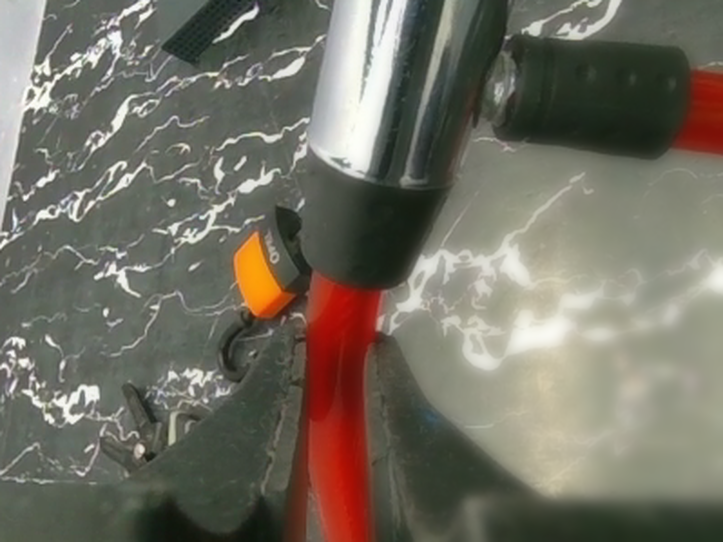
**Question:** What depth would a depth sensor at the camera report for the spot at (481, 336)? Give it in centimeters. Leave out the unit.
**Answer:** 33.4

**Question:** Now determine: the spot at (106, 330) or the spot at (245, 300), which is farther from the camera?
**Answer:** spot at (106, 330)

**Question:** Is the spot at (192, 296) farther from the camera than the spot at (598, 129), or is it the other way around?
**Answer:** spot at (192, 296)

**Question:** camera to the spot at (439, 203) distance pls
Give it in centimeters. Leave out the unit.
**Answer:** 11.8

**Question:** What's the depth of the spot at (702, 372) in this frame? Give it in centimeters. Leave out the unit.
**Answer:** 27.2

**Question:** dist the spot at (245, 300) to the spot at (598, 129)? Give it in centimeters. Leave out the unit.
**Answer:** 31.8

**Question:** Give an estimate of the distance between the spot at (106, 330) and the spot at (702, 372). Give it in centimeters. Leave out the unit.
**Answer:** 38.8

